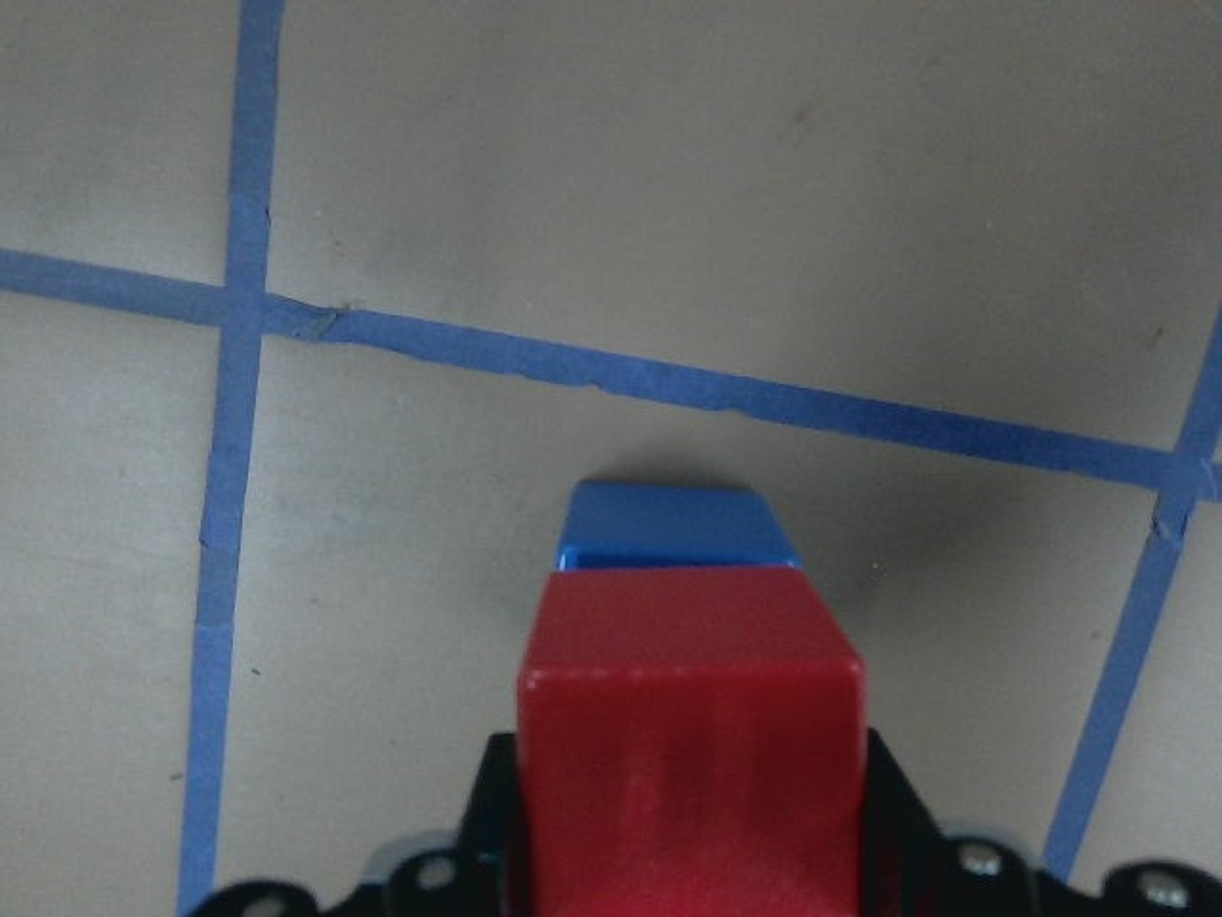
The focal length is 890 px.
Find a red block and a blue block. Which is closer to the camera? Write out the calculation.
Red block: pixel (692, 744), depth: about 12.8 cm
Blue block: pixel (671, 530), depth: about 18.9 cm
Compare the depths: 12.8 < 18.9
Closer to the camera: red block
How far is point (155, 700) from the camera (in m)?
0.240
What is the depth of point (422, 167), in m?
0.206
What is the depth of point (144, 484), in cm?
22.6
